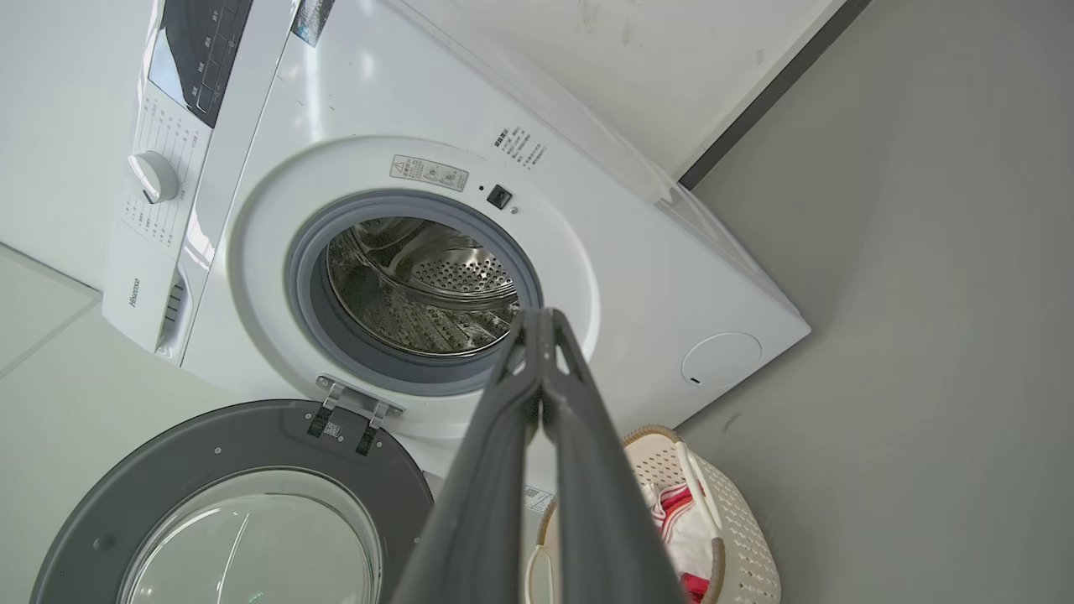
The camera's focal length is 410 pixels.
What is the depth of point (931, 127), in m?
0.592
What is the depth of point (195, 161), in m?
0.443
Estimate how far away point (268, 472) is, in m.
0.555
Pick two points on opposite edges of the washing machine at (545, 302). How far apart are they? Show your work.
Physical span ~ 93.8 cm
Endpoints: (104, 301), (791, 303)
Span in the image = sqrt((791 - 104)**2 + (303 - 301)**2) = 687 px
